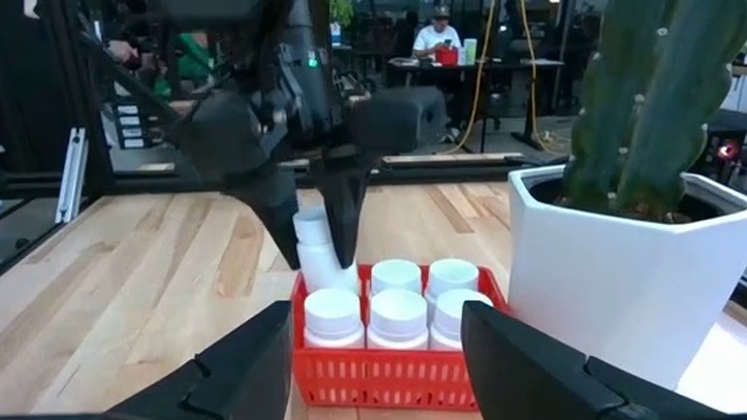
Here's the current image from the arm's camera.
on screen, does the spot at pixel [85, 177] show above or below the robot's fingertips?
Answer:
above
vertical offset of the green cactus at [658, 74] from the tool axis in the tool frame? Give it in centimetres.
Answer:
up: 5.9
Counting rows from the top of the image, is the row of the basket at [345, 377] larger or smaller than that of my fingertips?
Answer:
larger
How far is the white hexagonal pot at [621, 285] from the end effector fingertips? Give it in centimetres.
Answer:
20.0
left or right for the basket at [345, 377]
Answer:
left
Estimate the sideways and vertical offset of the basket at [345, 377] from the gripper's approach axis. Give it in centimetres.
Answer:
left: 1.2, then down: 12.1
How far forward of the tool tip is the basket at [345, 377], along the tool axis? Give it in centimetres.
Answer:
14.5
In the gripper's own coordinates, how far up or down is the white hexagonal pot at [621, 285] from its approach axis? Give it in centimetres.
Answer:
down: 5.1
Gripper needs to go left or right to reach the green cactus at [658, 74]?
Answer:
right
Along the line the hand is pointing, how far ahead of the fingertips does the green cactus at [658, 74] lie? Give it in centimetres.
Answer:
14.7
